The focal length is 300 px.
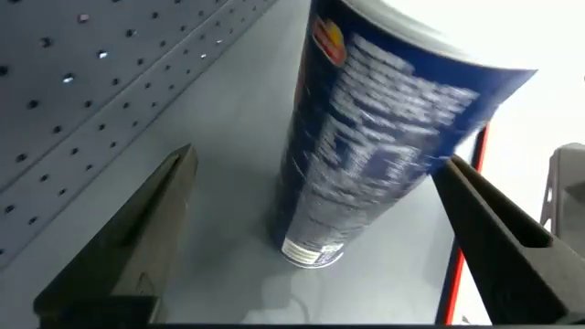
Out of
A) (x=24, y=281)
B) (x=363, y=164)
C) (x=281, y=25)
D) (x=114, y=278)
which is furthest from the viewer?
(x=281, y=25)

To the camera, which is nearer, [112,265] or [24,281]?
[112,265]

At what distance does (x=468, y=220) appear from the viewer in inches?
3.94

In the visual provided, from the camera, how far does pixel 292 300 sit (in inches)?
8.70

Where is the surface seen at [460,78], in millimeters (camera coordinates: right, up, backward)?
(38, 20, -66)

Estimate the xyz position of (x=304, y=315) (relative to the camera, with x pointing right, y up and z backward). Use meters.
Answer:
(0.011, -0.106, -0.217)

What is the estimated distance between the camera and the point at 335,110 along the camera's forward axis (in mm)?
86

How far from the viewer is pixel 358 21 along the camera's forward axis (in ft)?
0.21

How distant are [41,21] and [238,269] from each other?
0.19 m

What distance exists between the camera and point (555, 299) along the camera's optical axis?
68 mm

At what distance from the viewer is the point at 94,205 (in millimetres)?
237

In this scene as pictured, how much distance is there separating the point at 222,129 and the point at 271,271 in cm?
14.0

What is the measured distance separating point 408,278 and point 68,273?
23.3 cm

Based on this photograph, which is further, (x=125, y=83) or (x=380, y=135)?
(x=125, y=83)

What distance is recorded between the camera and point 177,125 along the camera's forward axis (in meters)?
0.28

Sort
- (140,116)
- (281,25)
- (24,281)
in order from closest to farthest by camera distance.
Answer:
(24,281), (140,116), (281,25)

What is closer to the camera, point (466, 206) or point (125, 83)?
point (466, 206)

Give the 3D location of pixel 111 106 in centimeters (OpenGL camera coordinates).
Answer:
(-13.6, 4.8, -22.8)

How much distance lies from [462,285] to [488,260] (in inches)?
7.32

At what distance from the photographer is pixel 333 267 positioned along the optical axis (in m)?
0.24

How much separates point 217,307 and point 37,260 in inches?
5.18

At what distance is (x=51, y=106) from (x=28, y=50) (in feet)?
0.12

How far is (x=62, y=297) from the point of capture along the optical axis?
2.51 inches
